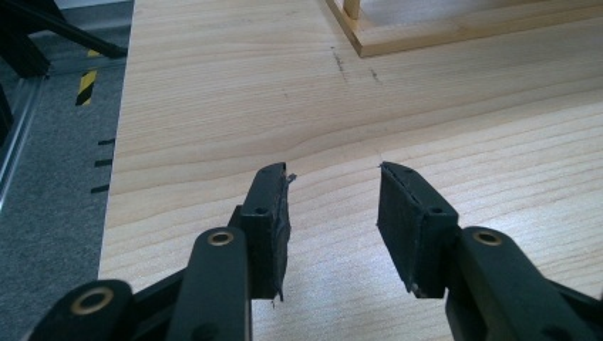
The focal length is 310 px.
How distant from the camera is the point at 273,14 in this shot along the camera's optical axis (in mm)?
263

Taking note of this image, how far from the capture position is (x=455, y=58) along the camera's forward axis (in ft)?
0.741

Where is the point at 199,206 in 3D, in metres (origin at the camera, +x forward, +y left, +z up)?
(0.161, 0.053, -0.019)

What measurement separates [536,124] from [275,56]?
7.09 inches

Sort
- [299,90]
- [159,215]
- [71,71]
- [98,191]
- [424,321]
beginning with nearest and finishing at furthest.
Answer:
[424,321], [159,215], [299,90], [98,191], [71,71]

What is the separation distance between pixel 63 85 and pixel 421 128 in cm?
146.8

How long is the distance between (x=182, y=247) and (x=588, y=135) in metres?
0.238

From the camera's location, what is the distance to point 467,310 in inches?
2.62

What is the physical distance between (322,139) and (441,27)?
138 mm

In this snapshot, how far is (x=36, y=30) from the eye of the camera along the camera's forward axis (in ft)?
3.819

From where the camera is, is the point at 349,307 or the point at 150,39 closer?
the point at 349,307

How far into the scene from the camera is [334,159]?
0.177 metres

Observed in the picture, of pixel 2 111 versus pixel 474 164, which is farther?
pixel 2 111

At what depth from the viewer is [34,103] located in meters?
1.153

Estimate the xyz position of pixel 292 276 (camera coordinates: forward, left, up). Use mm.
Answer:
(140, 4, -48)

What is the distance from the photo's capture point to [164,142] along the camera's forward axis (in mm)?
186

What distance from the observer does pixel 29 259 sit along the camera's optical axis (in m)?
0.819

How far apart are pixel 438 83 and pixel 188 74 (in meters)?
0.176

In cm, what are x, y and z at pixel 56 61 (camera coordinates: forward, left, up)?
(129.0, 103.6, 46.0)

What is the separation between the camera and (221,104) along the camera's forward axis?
0.669ft

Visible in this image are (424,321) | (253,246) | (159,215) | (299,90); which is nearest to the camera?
(253,246)

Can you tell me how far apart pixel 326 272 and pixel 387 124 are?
0.100m

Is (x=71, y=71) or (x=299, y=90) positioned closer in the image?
(x=299, y=90)
